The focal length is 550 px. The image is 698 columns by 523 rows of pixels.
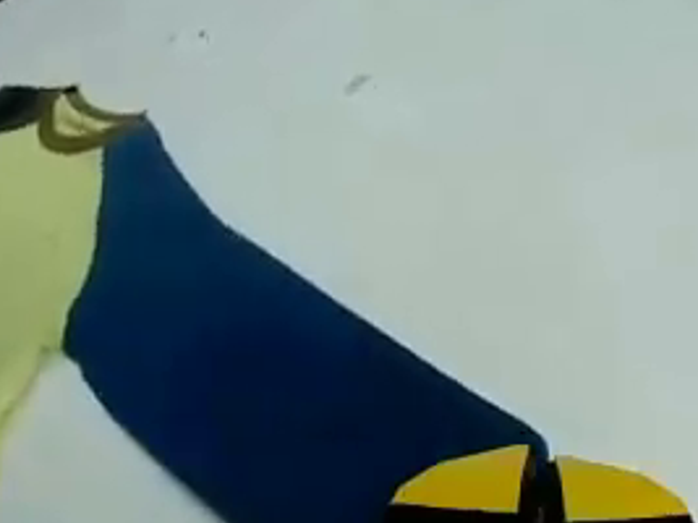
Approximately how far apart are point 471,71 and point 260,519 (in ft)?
1.25

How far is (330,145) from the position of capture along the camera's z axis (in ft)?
1.33

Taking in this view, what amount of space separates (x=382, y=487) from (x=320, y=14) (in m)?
0.46

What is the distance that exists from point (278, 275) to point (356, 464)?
12.7 centimetres

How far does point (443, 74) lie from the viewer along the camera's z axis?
44.9 centimetres

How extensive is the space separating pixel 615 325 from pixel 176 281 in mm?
265

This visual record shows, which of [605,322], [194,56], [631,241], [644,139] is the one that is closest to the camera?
[605,322]

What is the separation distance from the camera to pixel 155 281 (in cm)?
33.8

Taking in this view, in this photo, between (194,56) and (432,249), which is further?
(194,56)

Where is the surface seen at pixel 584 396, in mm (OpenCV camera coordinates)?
(119, 74, 266)

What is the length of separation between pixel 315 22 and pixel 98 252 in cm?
31.7

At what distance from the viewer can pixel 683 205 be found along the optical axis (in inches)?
13.21

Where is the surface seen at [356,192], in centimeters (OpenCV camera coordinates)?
(0.5, -4.6, 37.3)

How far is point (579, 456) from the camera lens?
24.8cm

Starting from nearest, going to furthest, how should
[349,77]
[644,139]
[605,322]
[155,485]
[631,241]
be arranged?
[155,485], [605,322], [631,241], [644,139], [349,77]

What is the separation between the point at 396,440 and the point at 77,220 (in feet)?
0.92

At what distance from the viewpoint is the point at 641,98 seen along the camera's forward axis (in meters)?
0.41

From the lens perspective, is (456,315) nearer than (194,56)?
Yes

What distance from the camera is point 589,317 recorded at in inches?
11.60

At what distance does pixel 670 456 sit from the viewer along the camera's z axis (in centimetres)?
23.7

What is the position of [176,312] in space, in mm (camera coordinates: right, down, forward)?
(-106, 32, 323)

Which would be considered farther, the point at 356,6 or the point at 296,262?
the point at 356,6

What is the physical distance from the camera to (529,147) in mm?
385
